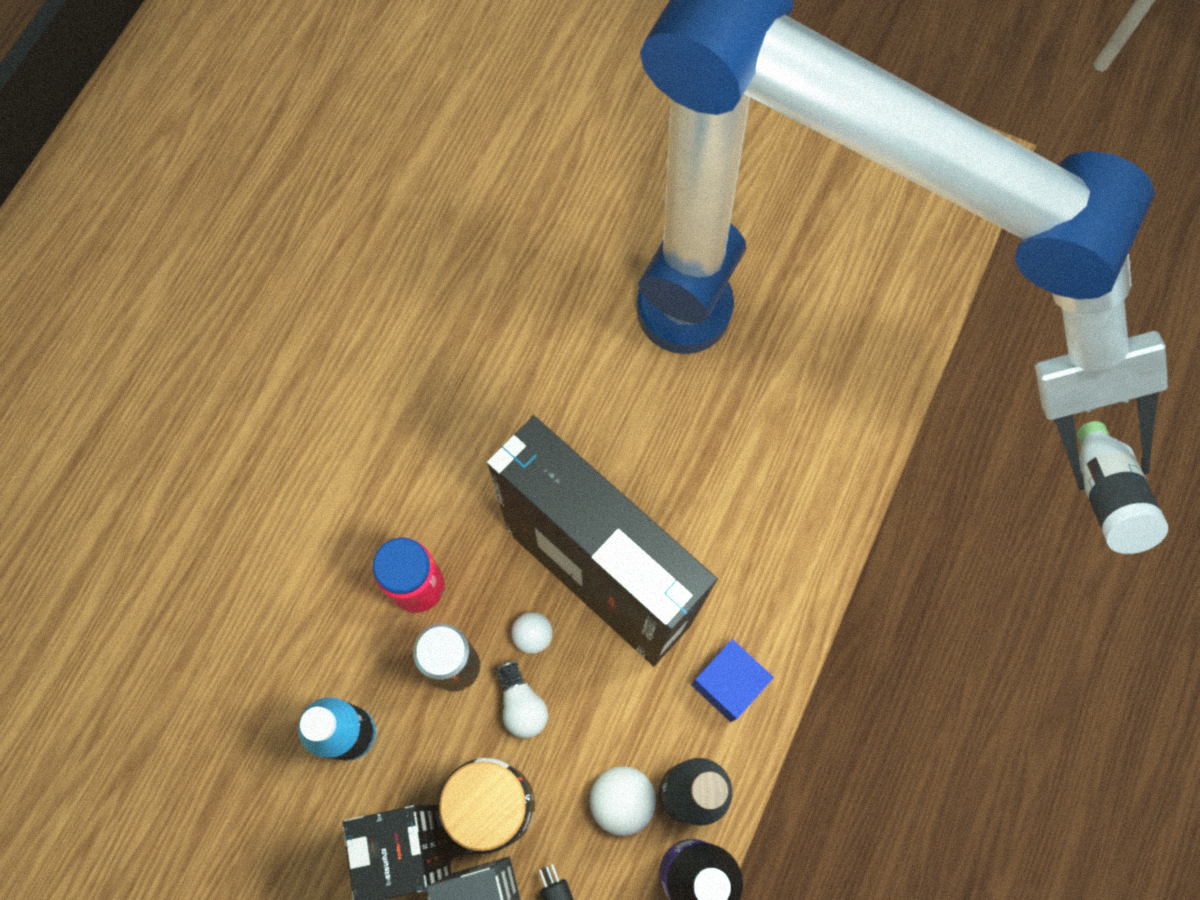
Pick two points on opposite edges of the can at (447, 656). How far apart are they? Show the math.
True span ≈ 5.0 cm
Edges: (428, 676), (466, 638)
Span in the image = √((466 - 428)² + (676 - 638)²) = 54 px
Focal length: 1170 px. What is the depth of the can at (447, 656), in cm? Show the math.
Distance from the camera = focal length · true span / span in the image = 1170 · 5.0 / 54 = 108.3 cm
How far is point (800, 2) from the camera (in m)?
2.323
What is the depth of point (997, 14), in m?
2.319
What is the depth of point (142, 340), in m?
1.340
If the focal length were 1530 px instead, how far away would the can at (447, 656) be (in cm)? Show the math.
Distance from the camera = focal length · true span / span in the image = 1530 · 5.0 / 54 = 141.7 cm
